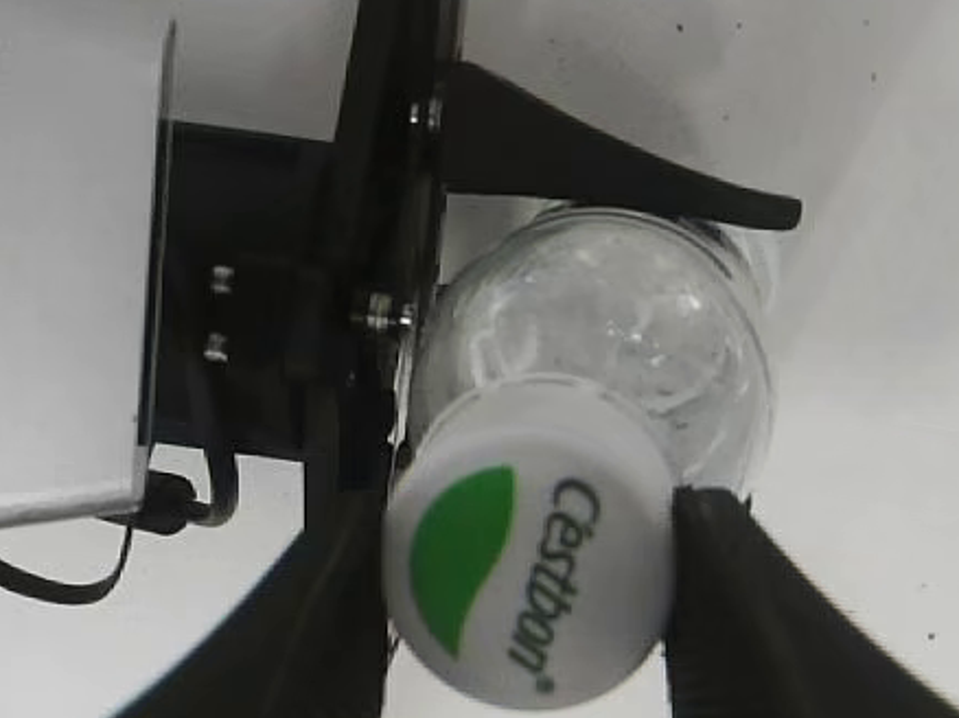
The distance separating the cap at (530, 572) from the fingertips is 0.011 meters.
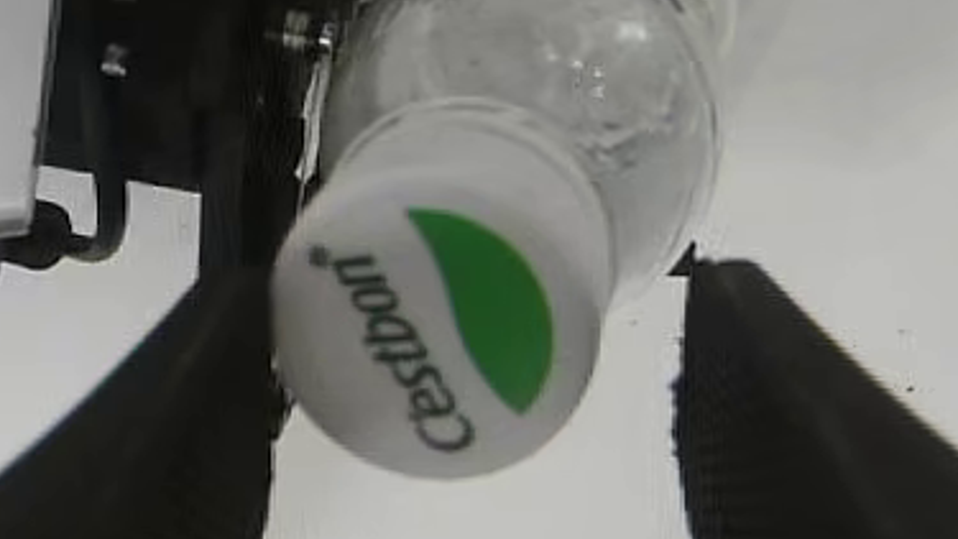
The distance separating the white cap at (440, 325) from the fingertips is 0.009 meters.
